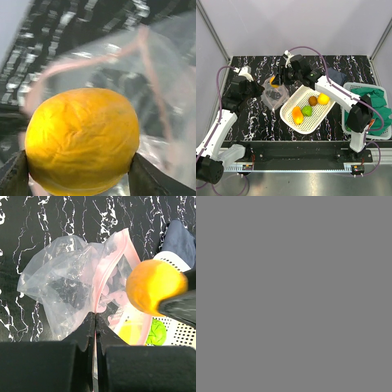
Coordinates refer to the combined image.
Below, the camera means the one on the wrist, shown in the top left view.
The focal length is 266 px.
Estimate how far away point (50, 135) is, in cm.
12.8
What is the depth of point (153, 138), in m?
0.370
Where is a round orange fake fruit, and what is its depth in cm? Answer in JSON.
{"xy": [82, 140], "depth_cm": 12.6}
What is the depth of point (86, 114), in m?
0.130
